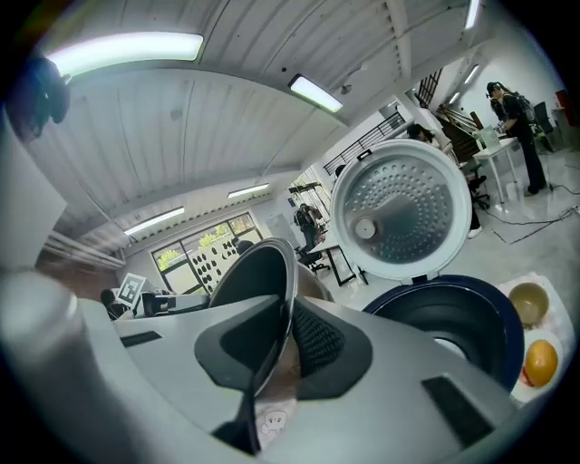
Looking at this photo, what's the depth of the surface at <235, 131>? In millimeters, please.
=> It's 1740 millimeters away.
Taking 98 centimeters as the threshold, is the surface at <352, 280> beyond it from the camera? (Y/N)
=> Y
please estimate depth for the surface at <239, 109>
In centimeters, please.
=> Its depth is about 138.4 centimeters.
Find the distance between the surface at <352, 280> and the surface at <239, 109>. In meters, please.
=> They're about 2.920 meters apart.
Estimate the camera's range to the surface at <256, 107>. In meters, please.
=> Roughly 1.471 meters.
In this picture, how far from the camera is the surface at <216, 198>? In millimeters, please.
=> The camera is 3403 millimeters from the surface at <216, 198>.
